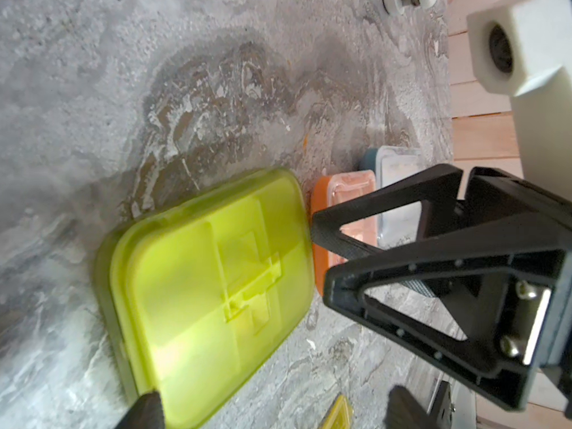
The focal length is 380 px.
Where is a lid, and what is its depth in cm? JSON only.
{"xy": [210, 267], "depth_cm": 13.1}
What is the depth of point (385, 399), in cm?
33.7
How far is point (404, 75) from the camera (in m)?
0.360
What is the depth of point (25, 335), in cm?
10.4
